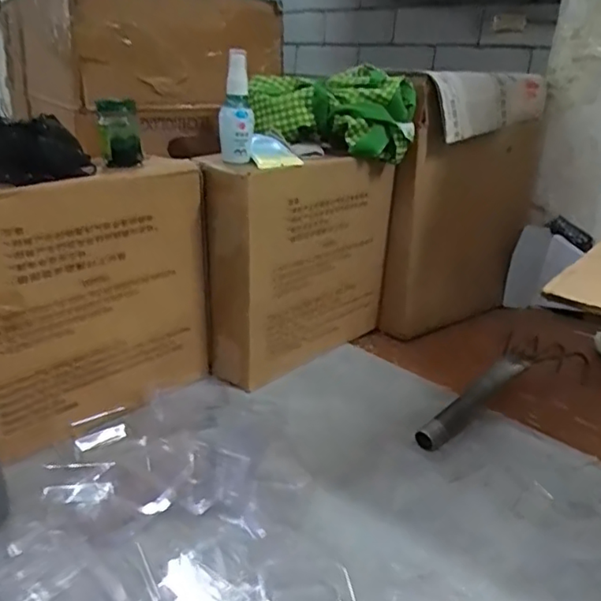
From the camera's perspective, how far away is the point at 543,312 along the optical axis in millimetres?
1042

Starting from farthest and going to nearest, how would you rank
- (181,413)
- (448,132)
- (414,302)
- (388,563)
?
1. (414,302)
2. (448,132)
3. (181,413)
4. (388,563)

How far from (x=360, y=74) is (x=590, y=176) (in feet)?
1.492

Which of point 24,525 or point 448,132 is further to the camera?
point 448,132

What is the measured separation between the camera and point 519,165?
37.05 inches

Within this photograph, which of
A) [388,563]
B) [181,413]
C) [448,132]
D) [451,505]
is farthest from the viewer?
[448,132]

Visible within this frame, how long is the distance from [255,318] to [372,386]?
0.185 m

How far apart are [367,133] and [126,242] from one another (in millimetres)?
335

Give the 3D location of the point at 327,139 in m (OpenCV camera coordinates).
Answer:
(0.038, -0.224, 0.810)

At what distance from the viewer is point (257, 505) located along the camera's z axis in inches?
20.41

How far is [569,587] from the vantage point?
46.7 cm

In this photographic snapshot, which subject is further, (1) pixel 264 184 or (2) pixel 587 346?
(2) pixel 587 346

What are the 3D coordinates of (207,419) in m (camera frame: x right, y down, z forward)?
(-0.100, 0.128, 0.625)

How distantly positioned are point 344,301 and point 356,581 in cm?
43.1

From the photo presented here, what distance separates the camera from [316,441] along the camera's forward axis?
640 mm

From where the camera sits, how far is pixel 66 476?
1.758 feet

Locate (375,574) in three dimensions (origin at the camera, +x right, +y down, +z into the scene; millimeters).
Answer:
(61, 222, 469)

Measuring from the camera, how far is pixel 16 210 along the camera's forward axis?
508 mm

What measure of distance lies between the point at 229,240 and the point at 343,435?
258 millimetres

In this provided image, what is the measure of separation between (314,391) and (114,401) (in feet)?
0.772

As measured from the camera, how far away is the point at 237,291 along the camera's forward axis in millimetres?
682

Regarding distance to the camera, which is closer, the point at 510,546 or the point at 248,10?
the point at 510,546

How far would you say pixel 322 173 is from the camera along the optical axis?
710 millimetres
